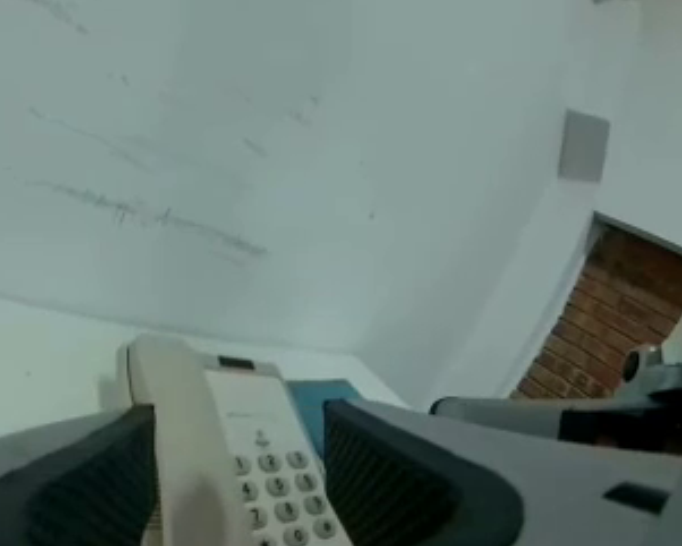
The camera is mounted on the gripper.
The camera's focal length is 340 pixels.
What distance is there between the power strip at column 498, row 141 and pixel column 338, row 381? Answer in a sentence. I can't see the power strip here.
Please estimate how far the telephone at column 266, row 513 lies from pixel column 75, row 431. Tell me briefly. 19.5 centimeters or so.
How far from the camera would you say pixel column 245, row 39 is? Tell me briefly. Maybe 31.3 centimeters.
